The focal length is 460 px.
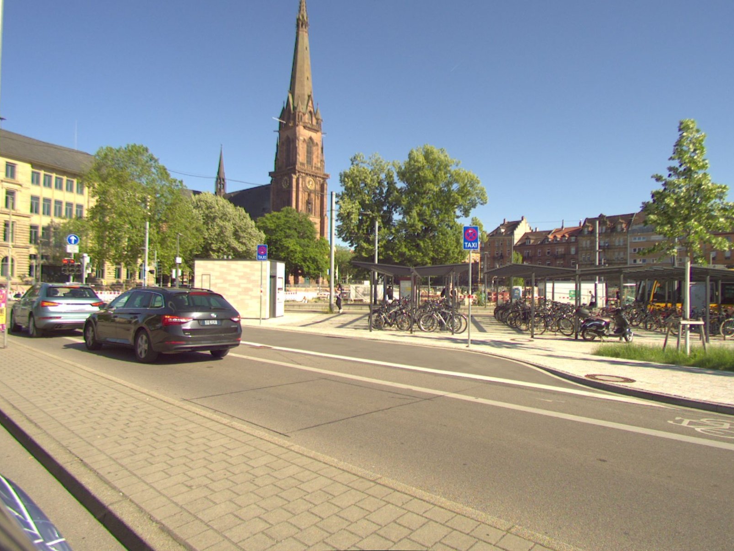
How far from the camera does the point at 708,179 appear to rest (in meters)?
10.6

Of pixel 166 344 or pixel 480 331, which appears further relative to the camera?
pixel 480 331

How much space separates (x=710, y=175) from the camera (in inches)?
441

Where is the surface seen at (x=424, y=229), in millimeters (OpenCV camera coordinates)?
(7919, -6130, 62671)

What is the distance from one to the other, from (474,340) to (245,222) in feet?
221

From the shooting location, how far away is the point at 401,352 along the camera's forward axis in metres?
11.3

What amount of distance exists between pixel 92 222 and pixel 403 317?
2377 inches

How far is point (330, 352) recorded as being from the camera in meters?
11.5

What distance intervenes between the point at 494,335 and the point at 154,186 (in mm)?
59128

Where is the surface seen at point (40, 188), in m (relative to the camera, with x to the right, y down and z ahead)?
(-49.73, -12.84, 71.31)

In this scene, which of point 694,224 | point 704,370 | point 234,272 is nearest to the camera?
point 704,370

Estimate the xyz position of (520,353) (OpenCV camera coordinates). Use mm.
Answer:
(3828, 1888, 11304)

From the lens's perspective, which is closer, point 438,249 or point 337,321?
point 337,321

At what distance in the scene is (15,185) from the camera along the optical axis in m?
67.3

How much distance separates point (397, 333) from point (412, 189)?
1764 inches

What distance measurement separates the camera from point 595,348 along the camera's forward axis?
13650 mm

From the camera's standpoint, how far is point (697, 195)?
11.3 meters

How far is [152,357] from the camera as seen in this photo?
29.2ft

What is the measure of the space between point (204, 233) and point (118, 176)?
42.5ft

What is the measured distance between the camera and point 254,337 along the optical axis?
15029 mm

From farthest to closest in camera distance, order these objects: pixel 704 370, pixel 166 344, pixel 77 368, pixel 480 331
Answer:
pixel 480 331
pixel 704 370
pixel 166 344
pixel 77 368

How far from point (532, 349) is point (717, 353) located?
13.7 feet
